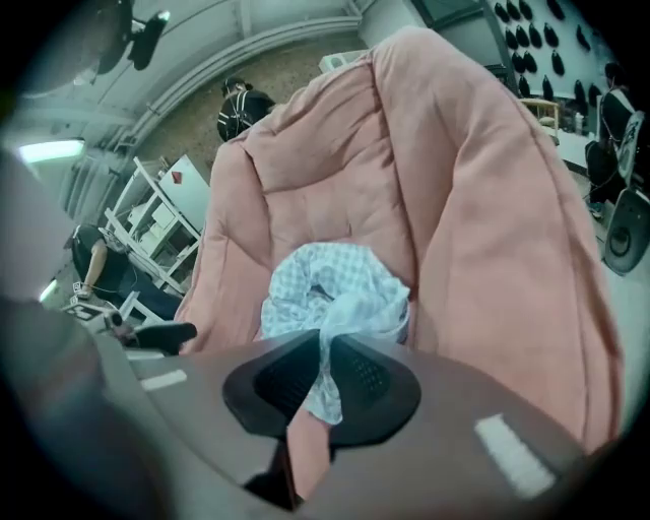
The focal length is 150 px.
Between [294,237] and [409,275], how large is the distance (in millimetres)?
274

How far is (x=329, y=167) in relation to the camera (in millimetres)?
304

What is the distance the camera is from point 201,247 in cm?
34.1

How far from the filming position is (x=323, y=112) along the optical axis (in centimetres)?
23.7

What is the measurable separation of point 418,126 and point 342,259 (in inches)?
9.72

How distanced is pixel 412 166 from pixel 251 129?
445mm

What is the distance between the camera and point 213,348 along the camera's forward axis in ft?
0.813

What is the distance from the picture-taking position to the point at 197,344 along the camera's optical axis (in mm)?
231

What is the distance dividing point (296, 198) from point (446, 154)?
0.317m

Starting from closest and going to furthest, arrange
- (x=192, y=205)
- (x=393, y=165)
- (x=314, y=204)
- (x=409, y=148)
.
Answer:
(x=409, y=148), (x=393, y=165), (x=314, y=204), (x=192, y=205)

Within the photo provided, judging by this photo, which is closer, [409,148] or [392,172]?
[409,148]

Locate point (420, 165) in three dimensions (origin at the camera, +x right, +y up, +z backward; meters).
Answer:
(0.129, 0.124, -0.174)

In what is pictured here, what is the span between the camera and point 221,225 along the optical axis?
35.0cm

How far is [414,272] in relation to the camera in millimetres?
234

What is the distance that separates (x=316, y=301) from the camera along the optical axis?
314 mm

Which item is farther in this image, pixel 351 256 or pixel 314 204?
pixel 314 204

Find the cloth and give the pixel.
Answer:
(327, 350)

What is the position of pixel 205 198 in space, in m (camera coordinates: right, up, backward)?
(-1.506, 0.690, -1.520)
